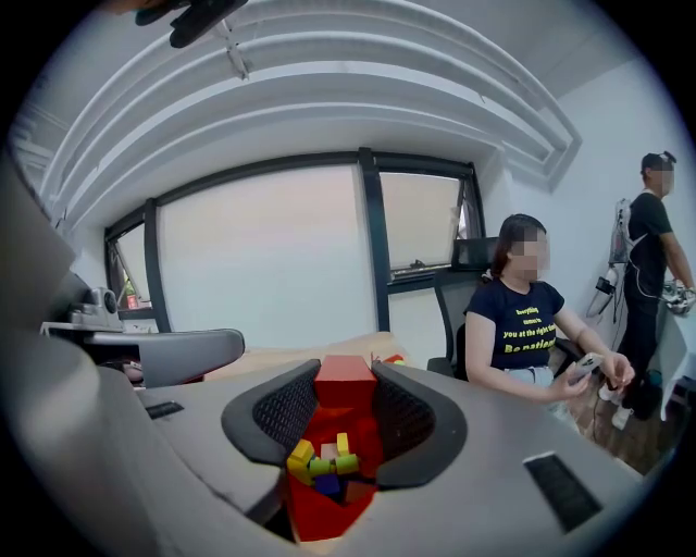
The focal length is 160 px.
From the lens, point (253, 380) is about 7 centimetres away.
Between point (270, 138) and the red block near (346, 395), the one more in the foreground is the red block near (346, 395).
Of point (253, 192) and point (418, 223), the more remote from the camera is point (418, 223).
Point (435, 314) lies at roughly 106 centimetres from the camera.
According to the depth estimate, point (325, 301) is 102 centimetres from the camera.
